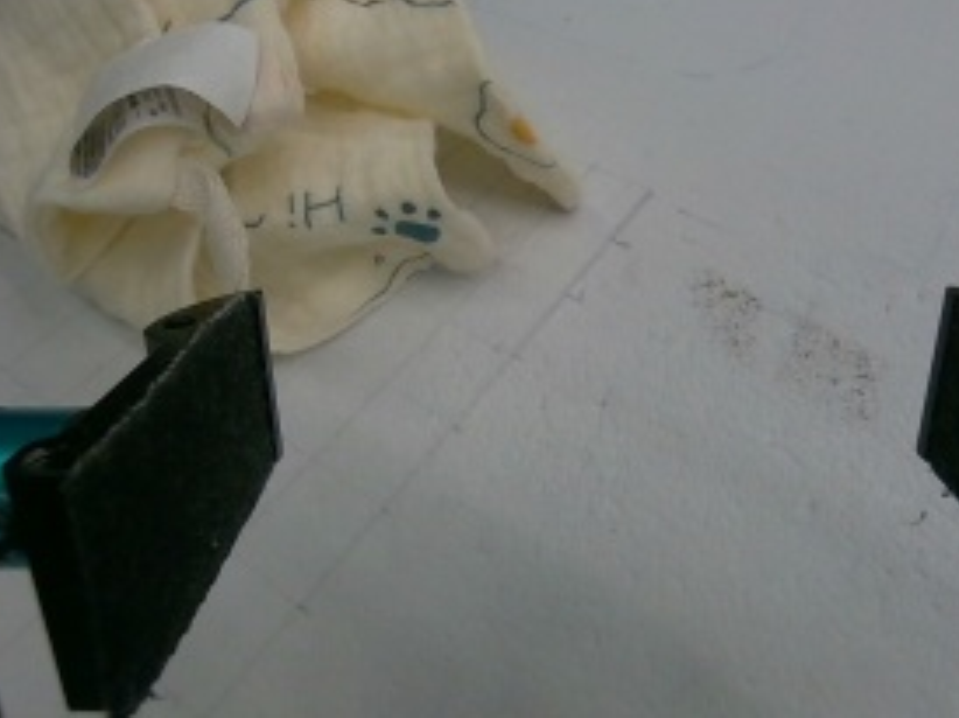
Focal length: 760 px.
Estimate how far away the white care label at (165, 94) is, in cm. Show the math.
Actual size ≈ 3.9 cm
Edges: (78, 118), (257, 70)
Apparent size = √((257 − 78)² + (118 − 70)²) = 185 px
Depth = focal length × actual size ÷ apparent size = 760 × 3.9 ÷ 185 = 16.0 cm
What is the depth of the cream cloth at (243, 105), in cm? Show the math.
Actual size ≈ 12.3 cm
Edges: (1, 221), (459, 3)
Apparent size = √((459 − 1)² + (221 − 3)²) = 507 px
Depth = focal length × actual size ÷ apparent size = 760 × 12.3 ÷ 507 = 18.4 cm
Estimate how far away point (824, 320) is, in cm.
19.0
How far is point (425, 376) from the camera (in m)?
0.178
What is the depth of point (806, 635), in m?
0.139
